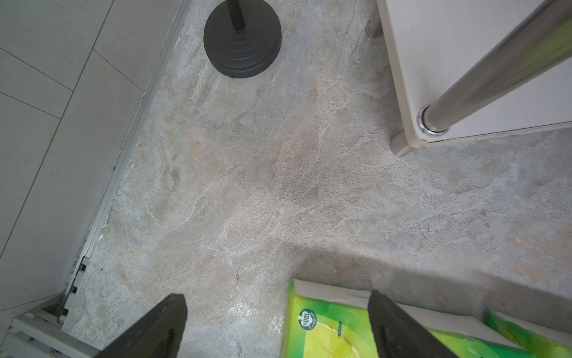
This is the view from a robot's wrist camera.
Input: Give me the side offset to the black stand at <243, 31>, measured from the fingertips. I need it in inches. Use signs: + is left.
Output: 1.9
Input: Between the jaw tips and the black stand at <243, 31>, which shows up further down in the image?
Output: the jaw tips
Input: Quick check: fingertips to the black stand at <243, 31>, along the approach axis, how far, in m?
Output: 0.269
